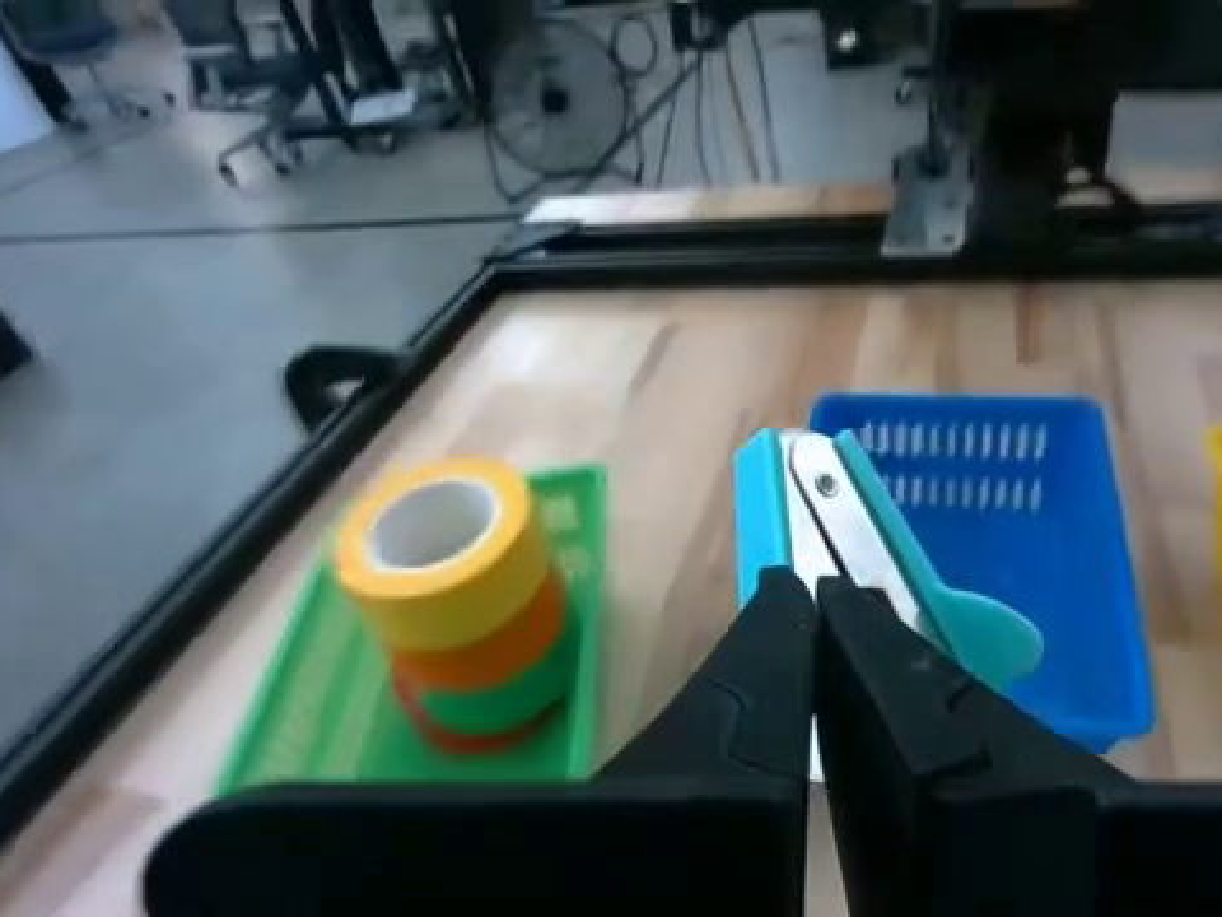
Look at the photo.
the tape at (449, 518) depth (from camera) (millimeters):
266
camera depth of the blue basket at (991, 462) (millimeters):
346
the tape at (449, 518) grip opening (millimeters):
57
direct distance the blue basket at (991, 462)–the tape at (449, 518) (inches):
8
